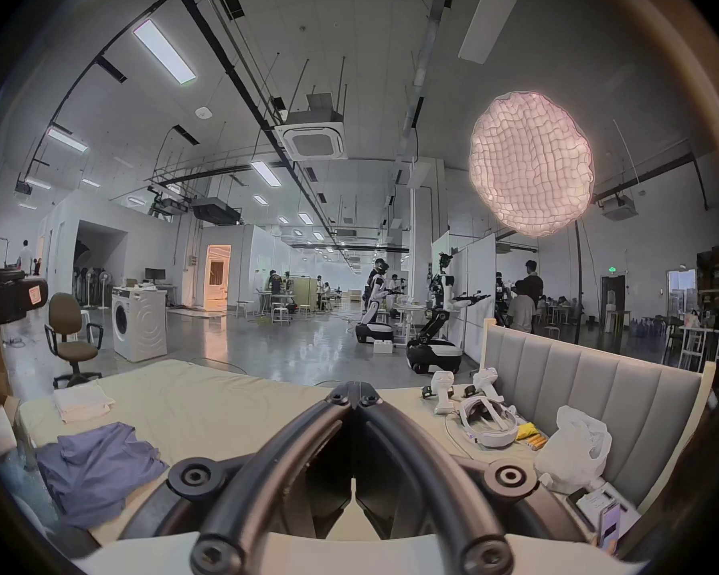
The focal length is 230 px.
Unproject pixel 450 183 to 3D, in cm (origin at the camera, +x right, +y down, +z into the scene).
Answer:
(309.0, -351.3, 679.8)

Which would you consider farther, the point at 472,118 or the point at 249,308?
the point at 249,308

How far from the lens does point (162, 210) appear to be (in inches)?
211.32

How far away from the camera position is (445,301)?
2.648 m

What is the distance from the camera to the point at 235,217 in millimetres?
6690

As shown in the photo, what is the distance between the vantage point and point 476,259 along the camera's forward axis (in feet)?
10.053

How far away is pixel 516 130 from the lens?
84.0 cm

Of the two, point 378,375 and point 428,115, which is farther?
point 428,115

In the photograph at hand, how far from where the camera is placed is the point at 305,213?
7.518 m

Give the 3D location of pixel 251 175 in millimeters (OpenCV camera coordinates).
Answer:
(-3684, -3836, 6614)

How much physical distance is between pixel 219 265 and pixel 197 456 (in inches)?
309.42

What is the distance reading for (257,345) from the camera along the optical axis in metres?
3.537

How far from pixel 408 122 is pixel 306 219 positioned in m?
4.833

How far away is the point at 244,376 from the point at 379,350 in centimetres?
274.3

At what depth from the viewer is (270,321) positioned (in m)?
5.830

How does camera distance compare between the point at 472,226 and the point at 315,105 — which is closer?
the point at 315,105

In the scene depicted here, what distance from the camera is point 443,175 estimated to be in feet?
20.354

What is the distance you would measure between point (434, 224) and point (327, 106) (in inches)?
169.02

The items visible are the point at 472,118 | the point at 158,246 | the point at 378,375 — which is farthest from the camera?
the point at 158,246

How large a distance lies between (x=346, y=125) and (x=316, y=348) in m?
5.352

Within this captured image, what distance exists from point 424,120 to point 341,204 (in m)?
4.583

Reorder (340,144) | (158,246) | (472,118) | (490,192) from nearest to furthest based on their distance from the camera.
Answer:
1. (490,192)
2. (340,144)
3. (472,118)
4. (158,246)

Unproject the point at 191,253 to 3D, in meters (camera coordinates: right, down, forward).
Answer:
(-5.709, -1.126, 6.300)
